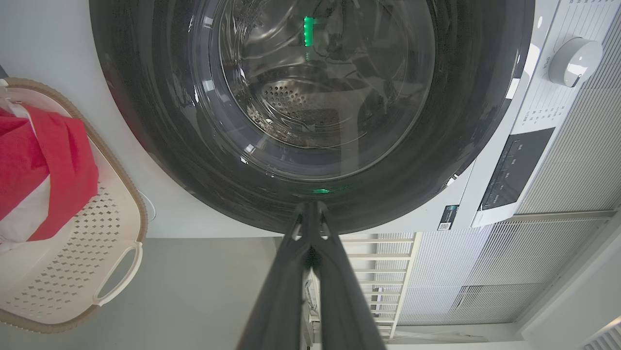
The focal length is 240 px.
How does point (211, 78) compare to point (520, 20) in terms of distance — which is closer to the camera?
point (520, 20)

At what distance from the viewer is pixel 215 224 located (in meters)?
0.477

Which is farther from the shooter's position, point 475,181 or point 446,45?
point 475,181

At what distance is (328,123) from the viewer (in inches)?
14.82

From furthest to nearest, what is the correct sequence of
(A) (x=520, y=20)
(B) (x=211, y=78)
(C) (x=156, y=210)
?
(C) (x=156, y=210), (B) (x=211, y=78), (A) (x=520, y=20)

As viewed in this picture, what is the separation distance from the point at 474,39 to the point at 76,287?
2.035ft

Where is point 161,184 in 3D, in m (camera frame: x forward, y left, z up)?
(0.425, 0.269, -0.031)

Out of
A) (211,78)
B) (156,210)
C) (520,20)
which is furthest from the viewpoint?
(156,210)

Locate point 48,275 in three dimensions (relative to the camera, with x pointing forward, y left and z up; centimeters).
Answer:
(34.0, 40.4, -16.6)

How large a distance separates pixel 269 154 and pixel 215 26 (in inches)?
7.47

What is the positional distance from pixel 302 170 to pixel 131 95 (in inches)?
9.96

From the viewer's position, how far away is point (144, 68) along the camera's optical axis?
0.913ft

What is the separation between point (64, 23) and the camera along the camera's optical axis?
0.926ft

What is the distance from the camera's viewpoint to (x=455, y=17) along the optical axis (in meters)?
0.252

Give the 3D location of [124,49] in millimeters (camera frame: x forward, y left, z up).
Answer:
(266, 216, 138)

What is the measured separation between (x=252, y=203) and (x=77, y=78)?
0.308 m

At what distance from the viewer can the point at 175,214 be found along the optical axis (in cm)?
46.8

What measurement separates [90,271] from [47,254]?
9.0cm

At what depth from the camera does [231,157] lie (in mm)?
360

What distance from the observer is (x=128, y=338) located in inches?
20.66

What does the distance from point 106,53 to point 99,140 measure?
155 millimetres

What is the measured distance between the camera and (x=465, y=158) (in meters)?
0.325
